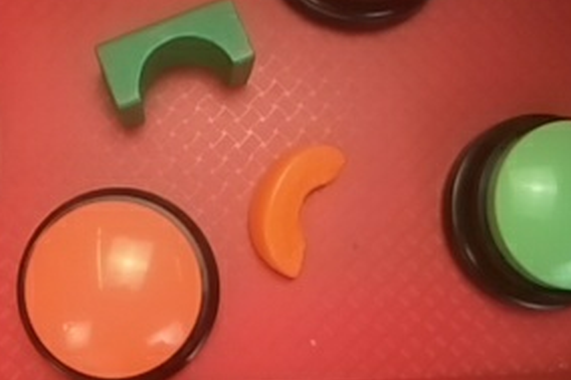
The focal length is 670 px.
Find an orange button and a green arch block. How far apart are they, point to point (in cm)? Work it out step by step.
Orange button: pixel (119, 284), depth: about 27.6 cm
Green arch block: pixel (173, 55), depth: about 30.1 cm
Offset in the image plane: about 10.6 cm
Depth offset = 30.1 - 27.6 = 2.5 cm
Straight-line distance = sqrt(offset in the image plane^2 + depth offset^2) = sqrt(10.6^2 + 2.5^2) = 10.9 cm
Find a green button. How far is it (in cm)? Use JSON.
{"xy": [563, 204], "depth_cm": 27.8}
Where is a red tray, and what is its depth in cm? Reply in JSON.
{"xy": [429, 352], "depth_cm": 30.8}
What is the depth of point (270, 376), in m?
0.307
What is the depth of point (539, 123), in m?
0.288
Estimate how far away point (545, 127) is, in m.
0.281
